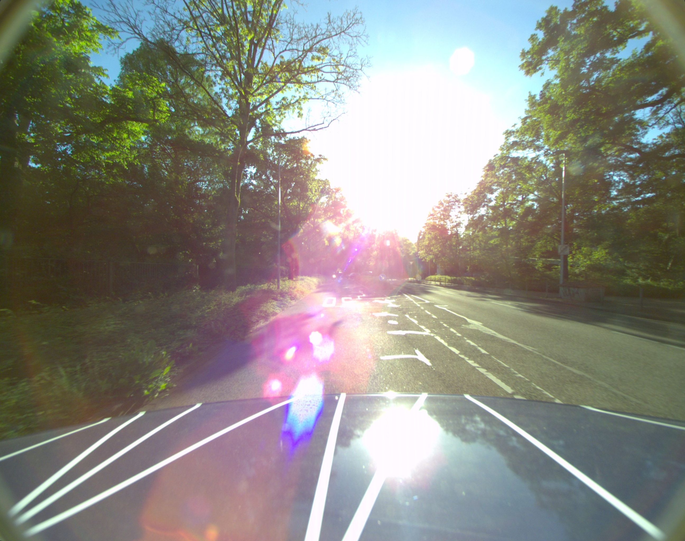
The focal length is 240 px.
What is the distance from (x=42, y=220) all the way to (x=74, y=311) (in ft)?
24.1

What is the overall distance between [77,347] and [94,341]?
0.63 ft

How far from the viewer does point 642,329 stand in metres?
7.52

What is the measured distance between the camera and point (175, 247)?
1384cm

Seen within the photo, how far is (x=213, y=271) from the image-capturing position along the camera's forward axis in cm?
1637

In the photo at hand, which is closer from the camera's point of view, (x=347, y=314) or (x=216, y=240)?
(x=347, y=314)

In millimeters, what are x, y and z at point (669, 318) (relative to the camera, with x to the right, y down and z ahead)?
(12138, 1693, 8973)

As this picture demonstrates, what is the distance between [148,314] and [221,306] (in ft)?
6.58

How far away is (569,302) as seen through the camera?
43.3 feet

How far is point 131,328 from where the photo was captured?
469 centimetres

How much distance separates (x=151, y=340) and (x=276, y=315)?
14.9 ft

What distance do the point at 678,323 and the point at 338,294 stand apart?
49.5ft

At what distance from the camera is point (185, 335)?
510 centimetres

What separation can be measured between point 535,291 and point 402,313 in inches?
618

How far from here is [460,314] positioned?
31.1 ft

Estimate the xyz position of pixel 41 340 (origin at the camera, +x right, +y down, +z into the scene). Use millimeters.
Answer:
(-4267, 952, 3400)

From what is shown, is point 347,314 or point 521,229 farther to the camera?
point 521,229

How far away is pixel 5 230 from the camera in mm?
8532

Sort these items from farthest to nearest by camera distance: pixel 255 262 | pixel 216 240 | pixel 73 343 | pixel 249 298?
pixel 255 262
pixel 216 240
pixel 249 298
pixel 73 343

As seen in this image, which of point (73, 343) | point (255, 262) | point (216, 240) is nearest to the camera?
point (73, 343)

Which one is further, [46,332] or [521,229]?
[521,229]

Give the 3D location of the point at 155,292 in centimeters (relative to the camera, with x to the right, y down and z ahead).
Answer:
(-794, 82, 1012)

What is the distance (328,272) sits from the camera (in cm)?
7746
